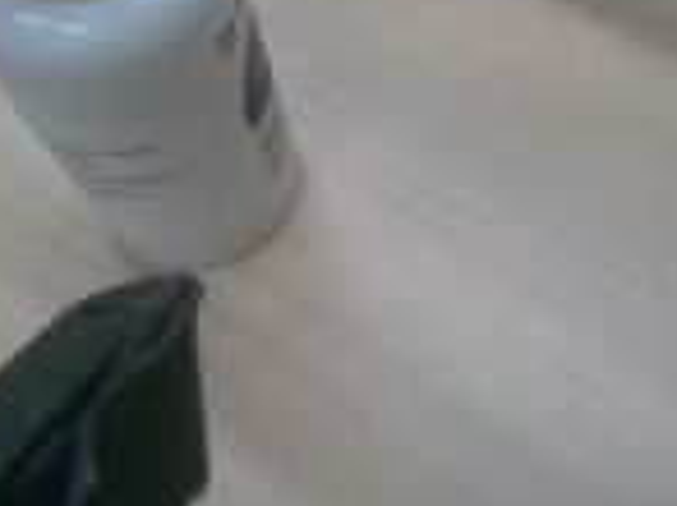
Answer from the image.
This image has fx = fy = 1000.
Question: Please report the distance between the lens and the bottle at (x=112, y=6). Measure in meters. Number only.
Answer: 0.105

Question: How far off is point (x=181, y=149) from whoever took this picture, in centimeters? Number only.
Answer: 12.3

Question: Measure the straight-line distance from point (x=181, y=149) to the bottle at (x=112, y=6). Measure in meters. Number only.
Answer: 0.022

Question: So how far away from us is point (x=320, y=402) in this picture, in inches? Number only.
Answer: 5.5

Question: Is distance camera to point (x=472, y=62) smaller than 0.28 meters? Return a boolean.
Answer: true

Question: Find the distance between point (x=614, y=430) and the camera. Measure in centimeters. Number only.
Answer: 13.2

